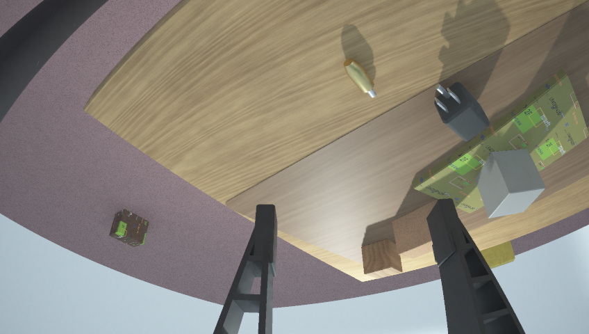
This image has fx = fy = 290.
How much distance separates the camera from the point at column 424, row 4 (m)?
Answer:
0.161 m
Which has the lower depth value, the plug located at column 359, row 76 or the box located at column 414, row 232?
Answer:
the plug
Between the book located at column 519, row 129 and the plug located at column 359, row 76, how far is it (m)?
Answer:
0.189 m
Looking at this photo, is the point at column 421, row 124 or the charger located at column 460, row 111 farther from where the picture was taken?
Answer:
the point at column 421, row 124
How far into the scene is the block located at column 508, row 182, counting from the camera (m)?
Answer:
0.242 m
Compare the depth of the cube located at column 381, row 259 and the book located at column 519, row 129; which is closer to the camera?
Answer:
the book
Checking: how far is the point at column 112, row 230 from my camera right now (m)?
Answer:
2.007 m
